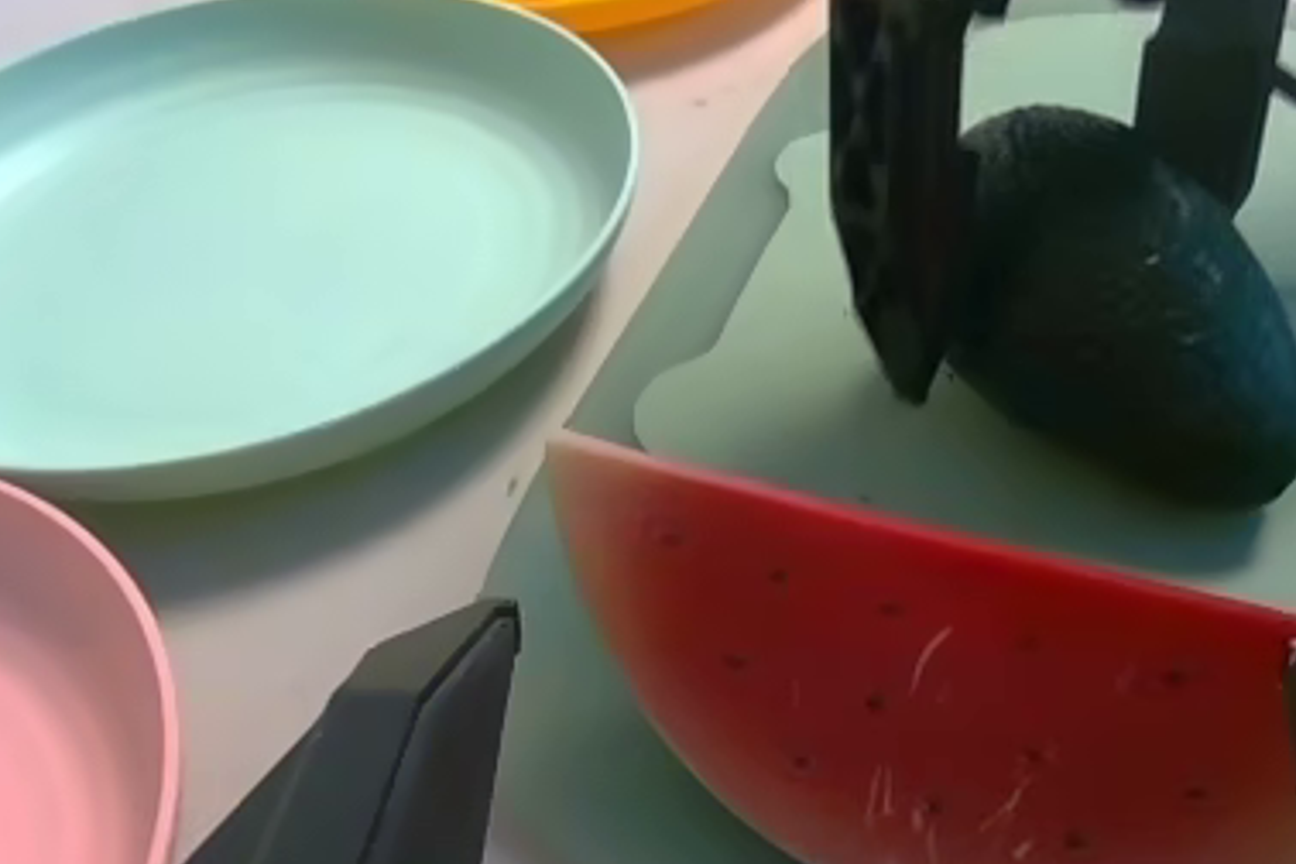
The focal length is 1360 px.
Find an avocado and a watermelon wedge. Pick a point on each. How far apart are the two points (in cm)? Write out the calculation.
Avocado: pixel (1126, 327), depth ≈ 24.8 cm
Watermelon wedge: pixel (1013, 745), depth ≈ 17.6 cm
Gap across the image ≈ 7.6 cm
Depth gap = 24.8 - 17.6 = 7.2 cm
Distance = sqrt(gap across the image^2 + depth gap^2) = sqrt(7.6^2 + 7.2^2) = 10.5 cm
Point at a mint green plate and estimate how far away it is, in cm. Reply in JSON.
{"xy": [221, 241], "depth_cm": 34.5}
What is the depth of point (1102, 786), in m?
0.173
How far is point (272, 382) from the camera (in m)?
0.309
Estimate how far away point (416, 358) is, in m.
0.310
